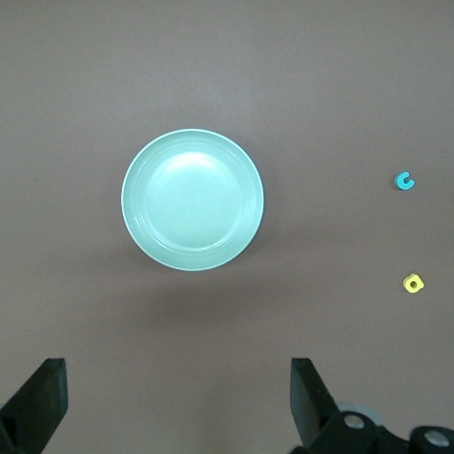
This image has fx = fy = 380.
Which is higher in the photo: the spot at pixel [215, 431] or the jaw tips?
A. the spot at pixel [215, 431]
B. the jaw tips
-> B
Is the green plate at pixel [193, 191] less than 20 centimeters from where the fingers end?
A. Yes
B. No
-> B
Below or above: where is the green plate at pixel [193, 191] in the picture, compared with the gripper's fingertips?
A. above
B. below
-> A
